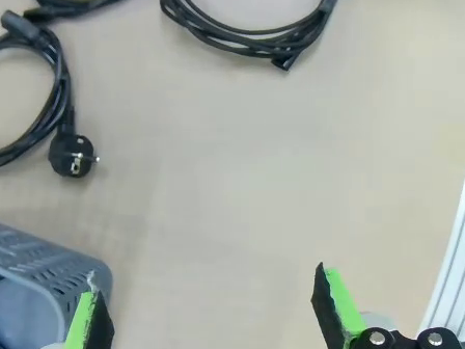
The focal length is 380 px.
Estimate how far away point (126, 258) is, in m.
0.336
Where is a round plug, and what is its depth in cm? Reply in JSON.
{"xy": [71, 155], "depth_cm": 30.2}
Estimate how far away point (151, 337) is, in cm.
33.7
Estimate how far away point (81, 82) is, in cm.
33.3
